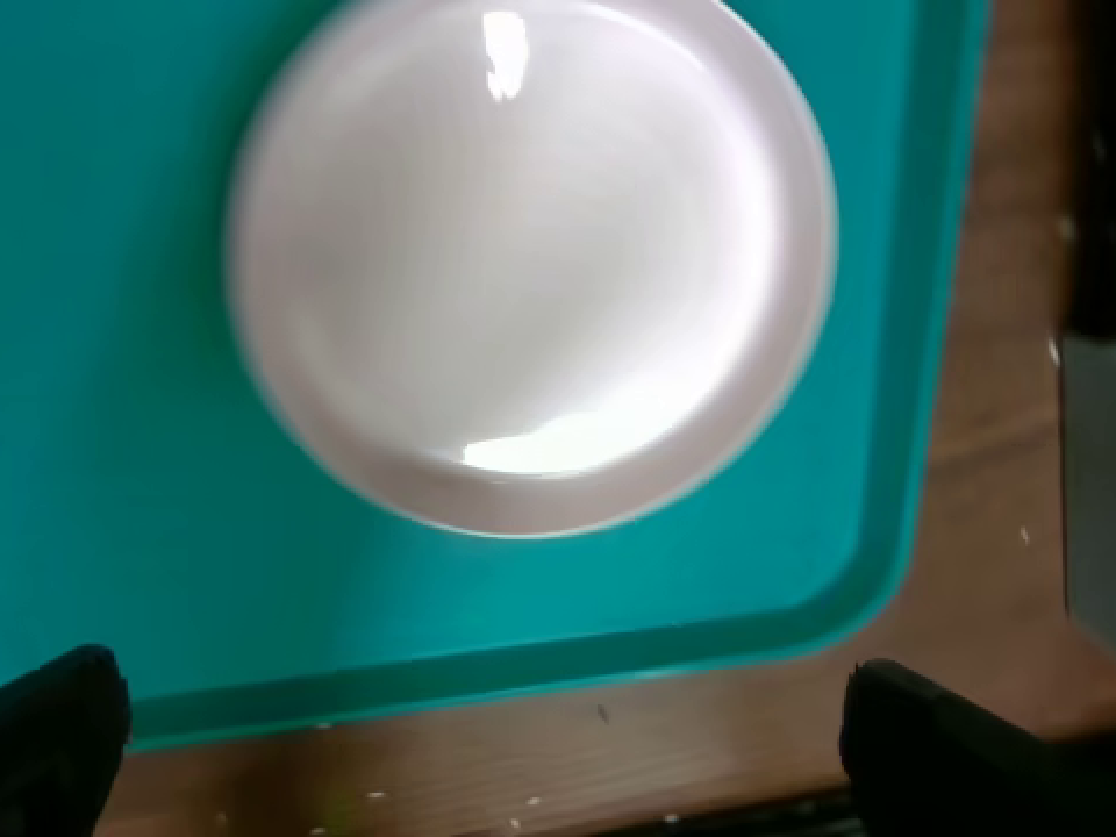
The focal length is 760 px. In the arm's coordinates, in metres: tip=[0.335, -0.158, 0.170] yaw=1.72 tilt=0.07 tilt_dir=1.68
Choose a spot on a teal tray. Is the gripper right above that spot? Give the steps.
Teal tray: at (19, 349)
Going straight down, the gripper lands at: (452, 294)
Error right in the picture ≈ -0.144 m
Error up in the picture ≈ -0.018 m
Picture right, in the arm's axes = (cos(yaw), sin(yaw)) = (cos(1.72), sin(1.72)) = (-0.149, 0.989)
Picture up, in the arm's axes = (-sin(yaw), cos(yaw)) = (-0.989, -0.149)
Move = error right * picture right + error up * picture up = -0.144 * (-0.149, 0.989) + (-0.018) * (-0.989, -0.149) = (0.039, -0.140) m
Target = tip + move = (0.335, -0.158) + (0.039, -0.140) = (0.374, -0.298) m
Length of the move = sqrt(0.039^2 + (-0.140)^2) = 0.145 m
Lined up (within 0.02 m)? 0.145 >= 0.02, so no
